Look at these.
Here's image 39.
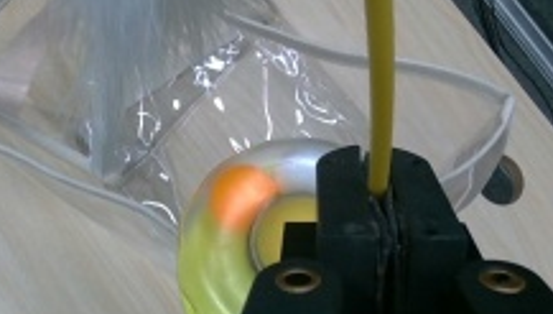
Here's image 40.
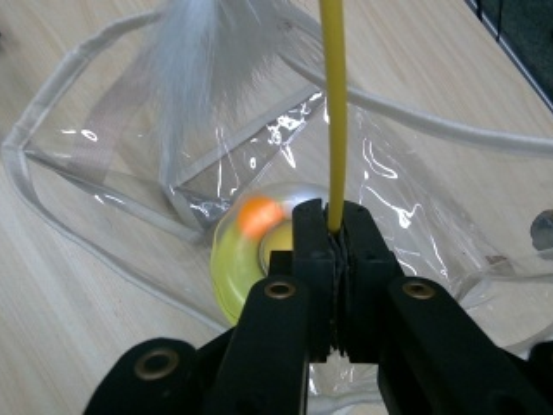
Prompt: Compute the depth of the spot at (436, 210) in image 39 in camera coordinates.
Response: approx. 3.3 in

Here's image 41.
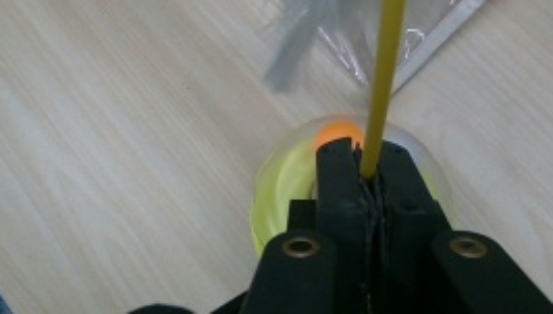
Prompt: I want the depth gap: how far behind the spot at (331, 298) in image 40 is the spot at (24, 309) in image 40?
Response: approx. 9.0 in

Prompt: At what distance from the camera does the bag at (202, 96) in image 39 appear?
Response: approx. 18.9 in

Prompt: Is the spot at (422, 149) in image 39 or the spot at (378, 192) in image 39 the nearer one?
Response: the spot at (378, 192) in image 39

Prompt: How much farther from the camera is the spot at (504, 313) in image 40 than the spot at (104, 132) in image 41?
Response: 1.9 in

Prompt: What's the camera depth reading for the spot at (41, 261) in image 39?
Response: approx. 16.9 in

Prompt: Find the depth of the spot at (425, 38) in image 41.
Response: approx. 10.5 in

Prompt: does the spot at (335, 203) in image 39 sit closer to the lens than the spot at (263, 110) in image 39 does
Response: yes

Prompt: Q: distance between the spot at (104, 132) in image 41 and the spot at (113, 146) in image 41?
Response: approx. 0.4 in

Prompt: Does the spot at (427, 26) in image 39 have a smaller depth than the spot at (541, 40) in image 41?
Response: no

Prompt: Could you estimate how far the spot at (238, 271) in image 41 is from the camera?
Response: approx. 10.2 in

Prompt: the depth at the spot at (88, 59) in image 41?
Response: approx. 11.6 in

